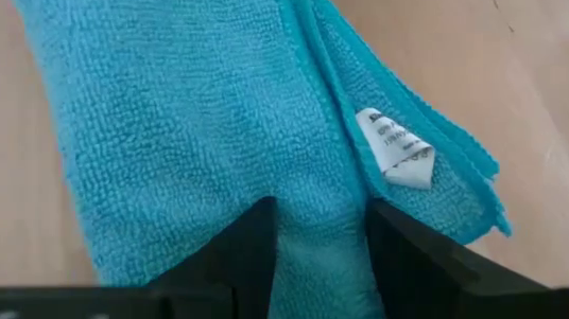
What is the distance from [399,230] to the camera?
8.1 cm

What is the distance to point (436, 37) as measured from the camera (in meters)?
0.151

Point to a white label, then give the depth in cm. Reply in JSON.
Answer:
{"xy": [397, 151], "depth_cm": 10.9}

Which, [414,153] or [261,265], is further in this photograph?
[414,153]

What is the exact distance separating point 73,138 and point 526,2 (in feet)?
0.683

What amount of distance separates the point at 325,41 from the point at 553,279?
122mm

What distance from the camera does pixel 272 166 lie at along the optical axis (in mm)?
108

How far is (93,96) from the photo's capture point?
10.5 cm

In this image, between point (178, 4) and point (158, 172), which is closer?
point (158, 172)

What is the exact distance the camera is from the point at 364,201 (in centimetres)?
10.8

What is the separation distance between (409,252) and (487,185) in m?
0.052

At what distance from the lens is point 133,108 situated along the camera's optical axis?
0.106 metres

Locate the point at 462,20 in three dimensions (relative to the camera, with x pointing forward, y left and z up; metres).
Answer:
(0.156, -0.083, 0.065)

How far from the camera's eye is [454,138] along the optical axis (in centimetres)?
11.7

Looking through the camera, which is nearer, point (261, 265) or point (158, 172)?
point (261, 265)

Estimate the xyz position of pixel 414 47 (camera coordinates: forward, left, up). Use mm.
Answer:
(147, -57, 49)

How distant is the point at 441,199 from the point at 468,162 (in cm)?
1.6

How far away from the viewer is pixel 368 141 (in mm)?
112
